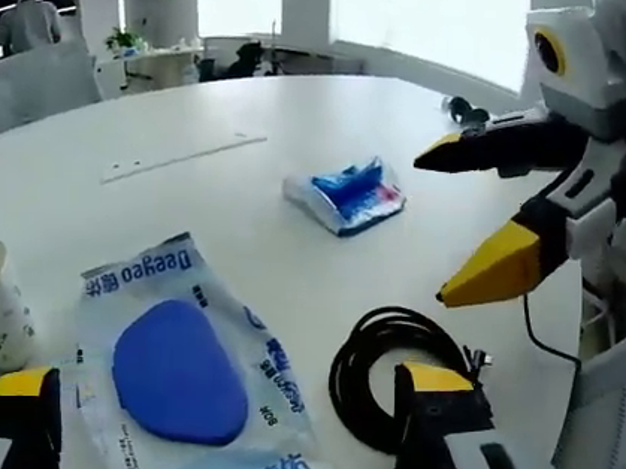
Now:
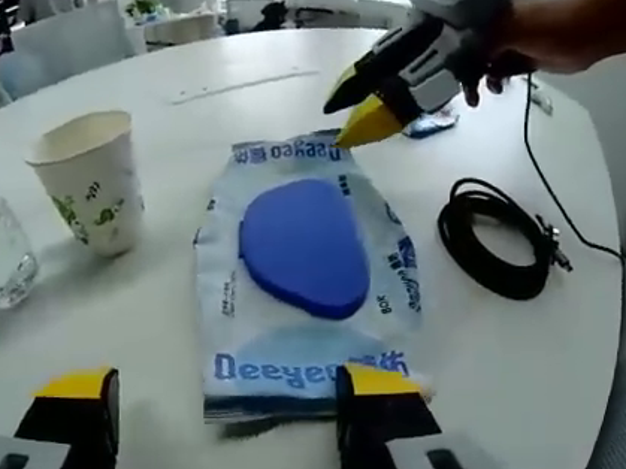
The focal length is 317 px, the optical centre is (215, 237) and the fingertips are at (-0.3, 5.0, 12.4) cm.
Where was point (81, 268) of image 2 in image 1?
out of view
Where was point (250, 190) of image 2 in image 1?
[112, 328]
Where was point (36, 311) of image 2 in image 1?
out of view
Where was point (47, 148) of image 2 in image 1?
out of view
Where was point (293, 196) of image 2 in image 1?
[155, 325]
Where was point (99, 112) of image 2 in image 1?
out of view
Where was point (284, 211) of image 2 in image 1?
[150, 346]
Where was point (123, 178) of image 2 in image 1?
[2, 317]
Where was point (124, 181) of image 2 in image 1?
[4, 319]
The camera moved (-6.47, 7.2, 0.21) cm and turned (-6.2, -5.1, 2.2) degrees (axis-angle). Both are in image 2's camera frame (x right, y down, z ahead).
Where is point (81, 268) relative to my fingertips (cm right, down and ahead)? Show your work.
Same point in image 1: out of view, so can't triangulate
Depth by eye ≈ 20.4 cm
Right of the camera ≈ -9.3 cm
Down from the camera ≈ 2.1 cm
Offset = (right, down, depth) - fingertips = (-9.3, 2.1, 20.4) - (-0.3, 5.0, 12.4) = (-9.0, -2.9, 8.0) cm
Between the fingers? no
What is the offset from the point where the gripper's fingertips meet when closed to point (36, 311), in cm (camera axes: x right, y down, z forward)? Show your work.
Same point in image 1: out of view, so can't triangulate
Depth by eye ≈ 17.9 cm
Right of the camera ≈ -11.7 cm
Down from the camera ≈ 4.8 cm
Offset = (right, down, depth) - fingertips = (-11.7, 4.8, 17.9) - (-0.3, 5.0, 12.4) = (-11.4, -0.2, 5.5) cm
Between the fingers? no
